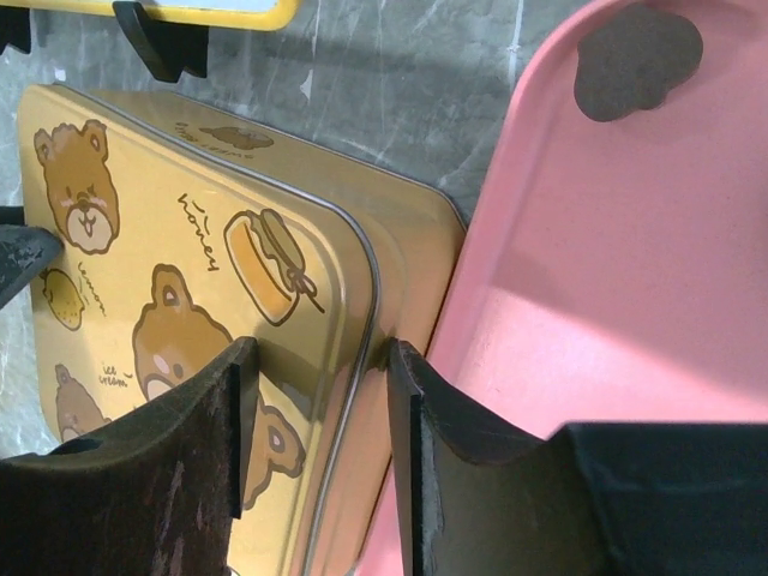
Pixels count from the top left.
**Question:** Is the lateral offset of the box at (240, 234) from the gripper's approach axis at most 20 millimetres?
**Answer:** nope

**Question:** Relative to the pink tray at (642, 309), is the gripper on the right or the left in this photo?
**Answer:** left

